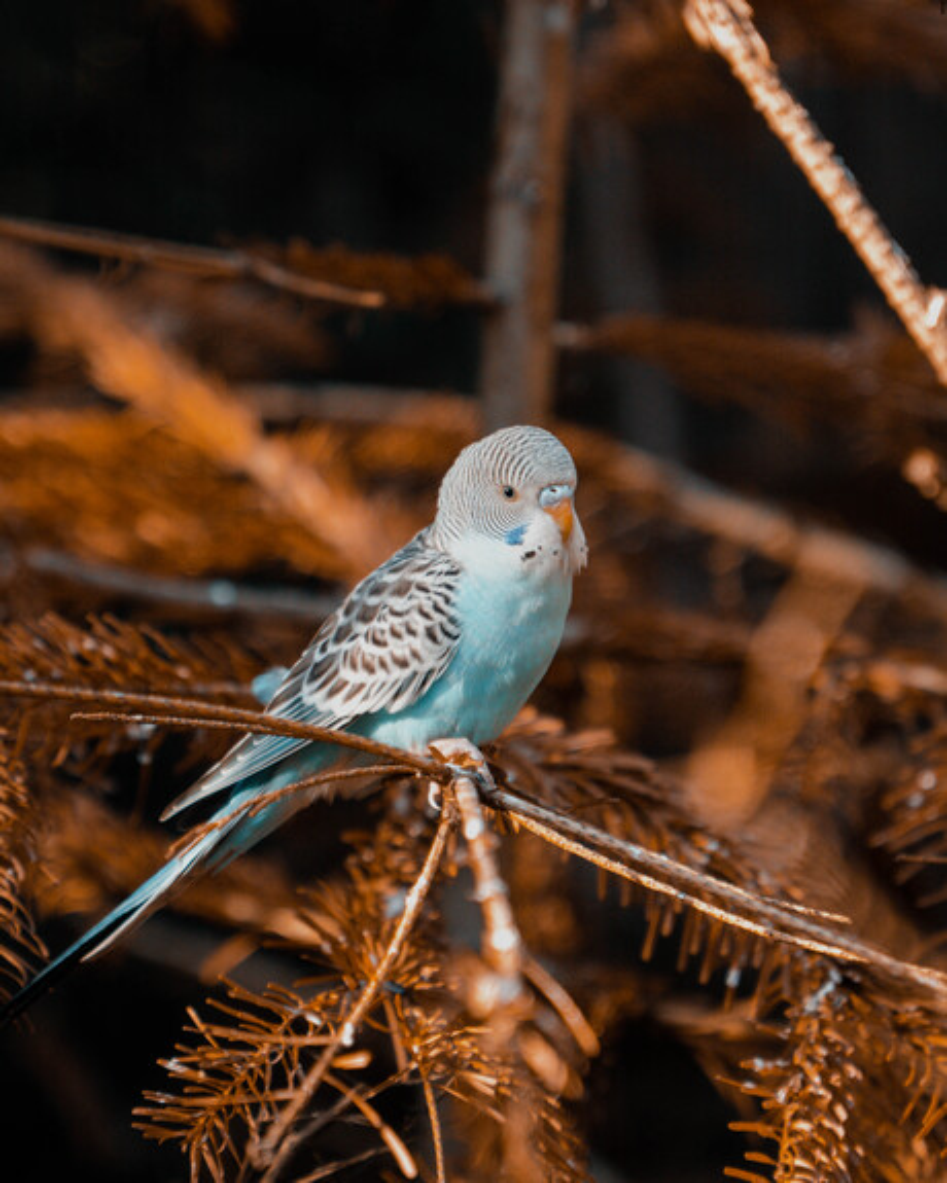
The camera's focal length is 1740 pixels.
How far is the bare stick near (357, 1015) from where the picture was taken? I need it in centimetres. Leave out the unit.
42.6
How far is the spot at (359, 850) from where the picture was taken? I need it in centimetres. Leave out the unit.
60.2
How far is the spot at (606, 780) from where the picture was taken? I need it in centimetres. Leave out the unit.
60.3
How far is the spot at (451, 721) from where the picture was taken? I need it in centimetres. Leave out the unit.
61.2
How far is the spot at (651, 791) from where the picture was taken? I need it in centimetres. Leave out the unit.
59.3
